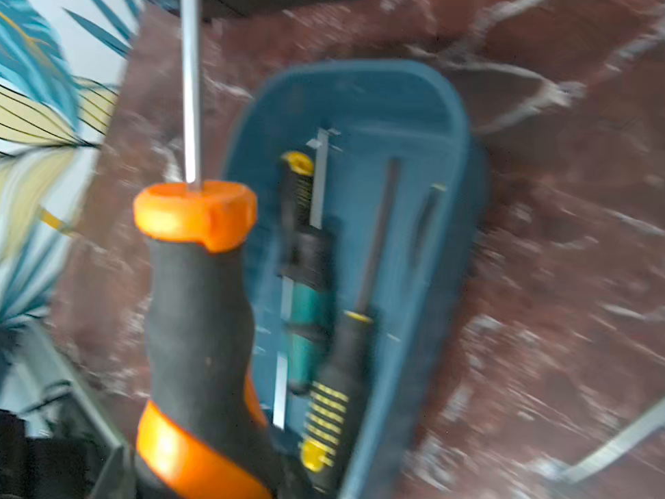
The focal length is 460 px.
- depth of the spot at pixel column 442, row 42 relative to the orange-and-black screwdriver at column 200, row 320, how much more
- I'd say 0.245 m.
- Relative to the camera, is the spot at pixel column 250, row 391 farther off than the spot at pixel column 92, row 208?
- no
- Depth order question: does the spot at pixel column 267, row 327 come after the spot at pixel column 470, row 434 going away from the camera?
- yes
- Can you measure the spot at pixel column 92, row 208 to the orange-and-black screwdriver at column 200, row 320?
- That's roughly 0.603 m.
